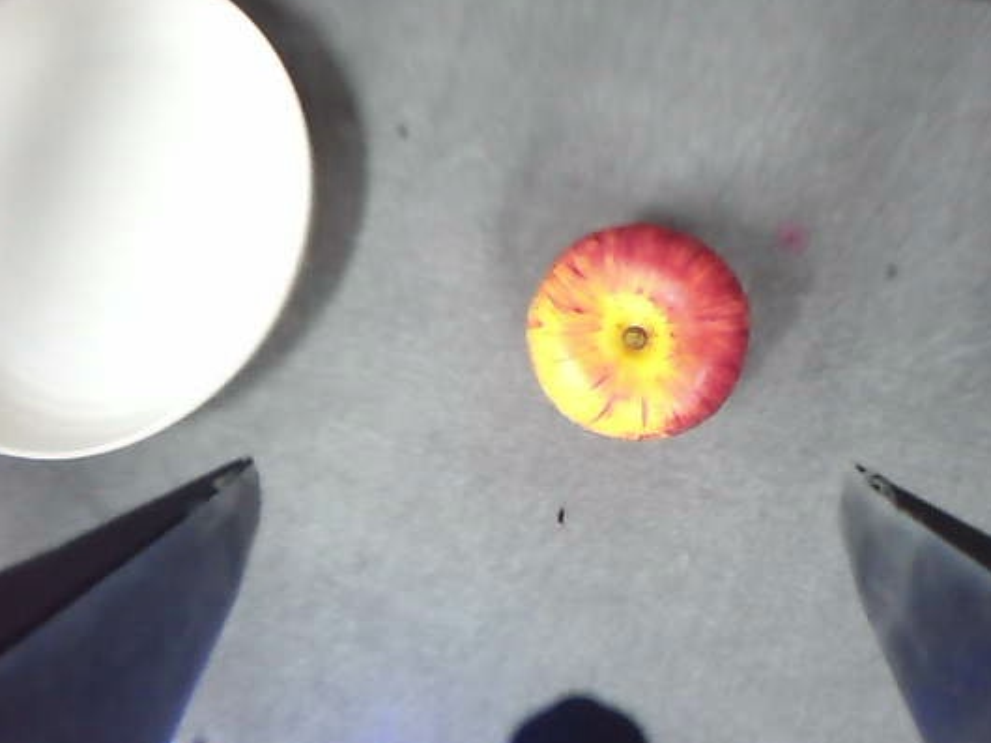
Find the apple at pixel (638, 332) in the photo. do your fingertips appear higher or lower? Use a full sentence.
In the photo, the fingertips appear lower than the apple at pixel (638, 332).

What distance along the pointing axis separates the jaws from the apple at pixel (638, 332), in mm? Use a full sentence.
The along-axis distance from the fingertips to the apple at pixel (638, 332) works out to 120mm.

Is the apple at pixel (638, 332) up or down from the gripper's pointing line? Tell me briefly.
You'd move down.

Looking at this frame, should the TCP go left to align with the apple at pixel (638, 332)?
no

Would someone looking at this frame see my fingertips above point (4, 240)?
No.

